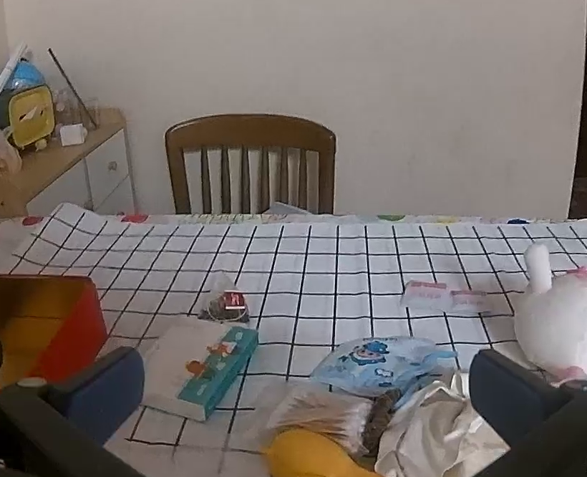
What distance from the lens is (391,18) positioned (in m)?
1.263

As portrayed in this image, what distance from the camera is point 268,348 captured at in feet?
1.624

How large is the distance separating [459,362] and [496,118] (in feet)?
3.541

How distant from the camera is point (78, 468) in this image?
0.062m

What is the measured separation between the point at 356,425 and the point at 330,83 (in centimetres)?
111.7

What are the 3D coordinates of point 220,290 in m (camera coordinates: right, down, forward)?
(-0.083, 0.058, 0.595)

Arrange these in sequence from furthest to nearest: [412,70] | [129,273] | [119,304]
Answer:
[412,70] → [129,273] → [119,304]

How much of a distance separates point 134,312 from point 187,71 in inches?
36.89

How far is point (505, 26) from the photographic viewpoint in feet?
4.104

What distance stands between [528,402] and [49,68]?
4.901 feet

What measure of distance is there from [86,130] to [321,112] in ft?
1.999

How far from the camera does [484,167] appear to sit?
1413 millimetres

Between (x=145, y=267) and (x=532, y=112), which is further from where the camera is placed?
(x=532, y=112)

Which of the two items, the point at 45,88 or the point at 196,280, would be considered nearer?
the point at 196,280

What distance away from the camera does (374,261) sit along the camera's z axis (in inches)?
25.27

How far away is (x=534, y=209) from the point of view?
4.787 feet

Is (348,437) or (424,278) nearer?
(348,437)

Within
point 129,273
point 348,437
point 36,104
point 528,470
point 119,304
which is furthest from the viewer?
point 36,104

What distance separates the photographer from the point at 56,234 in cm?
71.1

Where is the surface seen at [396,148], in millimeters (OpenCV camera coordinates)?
(275, -241, 1401)

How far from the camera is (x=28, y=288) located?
515 millimetres

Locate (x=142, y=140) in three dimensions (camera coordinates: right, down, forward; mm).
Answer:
(-417, -267, 1411)

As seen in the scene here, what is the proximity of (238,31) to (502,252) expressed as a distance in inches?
36.89
